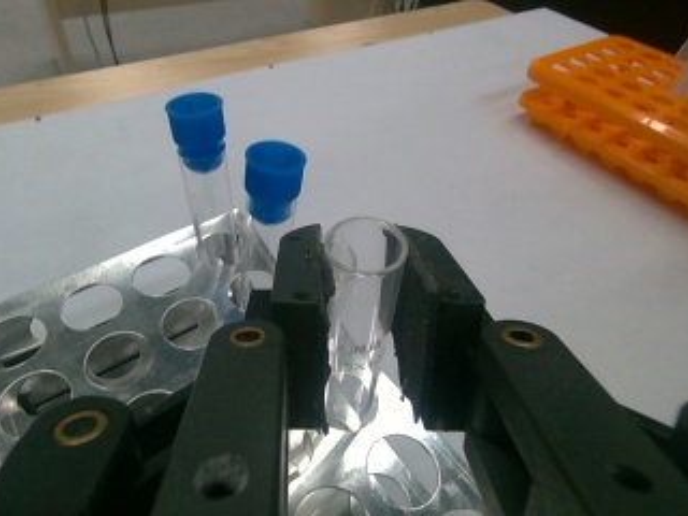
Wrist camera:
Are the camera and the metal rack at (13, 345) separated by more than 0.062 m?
Yes
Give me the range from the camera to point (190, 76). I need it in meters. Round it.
0.44 m
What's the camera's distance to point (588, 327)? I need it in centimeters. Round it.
26 cm
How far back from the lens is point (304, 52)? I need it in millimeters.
498 mm
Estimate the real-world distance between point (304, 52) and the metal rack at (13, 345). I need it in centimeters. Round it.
44 cm
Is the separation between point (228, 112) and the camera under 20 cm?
No
